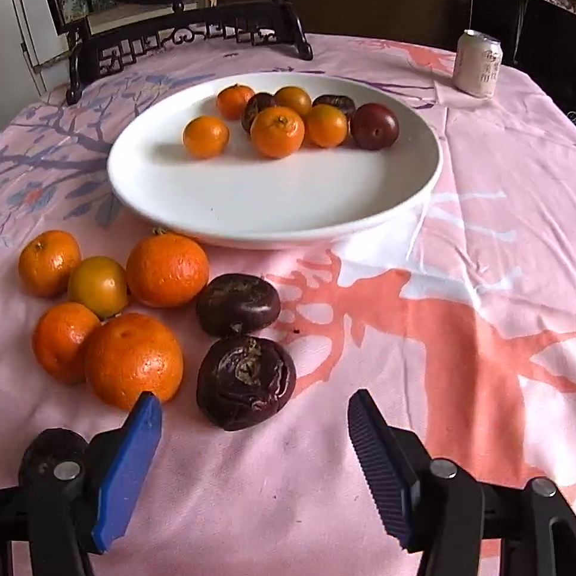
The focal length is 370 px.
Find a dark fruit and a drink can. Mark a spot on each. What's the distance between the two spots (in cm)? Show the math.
Dark fruit: at (247, 376), depth: about 15.5 cm
Drink can: at (479, 53), depth: about 32.5 cm
Gap in the image plane: about 45.7 cm
Depth gap = 32.5 - 15.5 = 17.0 cm
Total distance = sqrt(gap in the image plane^2 + depth gap^2) = sqrt(45.7^2 + 17.0^2) = 48.8 cm
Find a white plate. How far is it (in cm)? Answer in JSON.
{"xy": [240, 198], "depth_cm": 24.6}
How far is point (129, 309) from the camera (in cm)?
19.8
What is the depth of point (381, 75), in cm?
40.2
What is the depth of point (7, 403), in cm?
17.0
